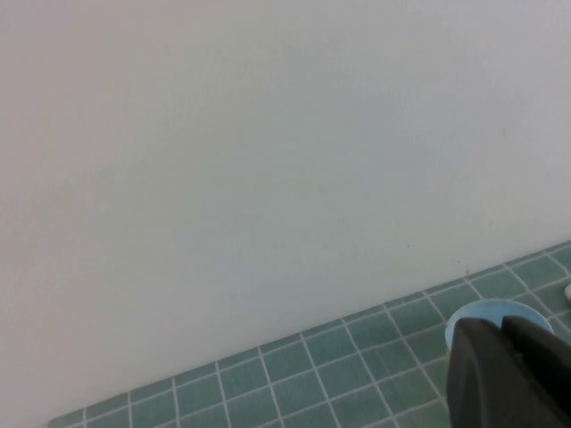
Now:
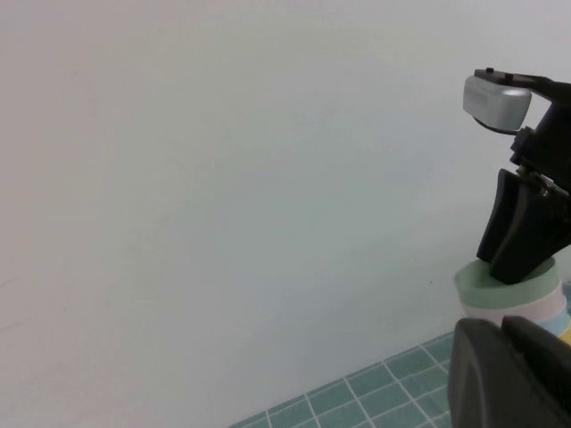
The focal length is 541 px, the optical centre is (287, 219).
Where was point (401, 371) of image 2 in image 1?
[362, 339]
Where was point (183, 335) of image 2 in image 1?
[127, 298]
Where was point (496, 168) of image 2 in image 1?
[507, 133]
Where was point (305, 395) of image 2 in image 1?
[259, 350]
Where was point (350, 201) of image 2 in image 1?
[336, 163]
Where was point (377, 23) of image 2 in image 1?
out of view
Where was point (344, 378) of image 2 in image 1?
[301, 335]
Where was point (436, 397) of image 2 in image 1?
[400, 384]
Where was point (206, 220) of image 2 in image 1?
[160, 181]
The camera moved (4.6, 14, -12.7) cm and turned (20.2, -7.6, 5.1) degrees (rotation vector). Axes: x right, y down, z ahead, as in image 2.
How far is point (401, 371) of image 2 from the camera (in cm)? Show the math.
Match in image 1: (362, 339)
Lens distortion: small
With the camera's turn undone = (362, 339) rotated by (-20.2, 7.6, -5.1) degrees = (478, 562)
Shift in y = 562 - 371 = 191 px
Pixels from centre = 562 - 219 = 343 px
Depth = (focal length × move down - pixels from centre × move ahead) / shift = (541 × 14 - 343 × (-12.7)) / 191 = (7574 - (-4356.1)) / 191 = 11930.1 / 191 = 62.5 cm
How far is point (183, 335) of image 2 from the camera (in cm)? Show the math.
Match in image 1: (127, 298)
Lens distortion: small
With the camera's turn undone = (127, 298) rotated by (-20.2, 7.6, -5.1) degrees = (205, 520)
Shift in y = 520 - 335 = 185 px
Pixels from centre = 520 - 219 = 301 px
Depth = (focal length × move down - pixels from centre × move ahead) / shift = (541 × 14 - 301 × (-12.7)) / 185 = (7574 - (-3822.7)) / 185 = 11396.7 / 185 = 61.6 cm
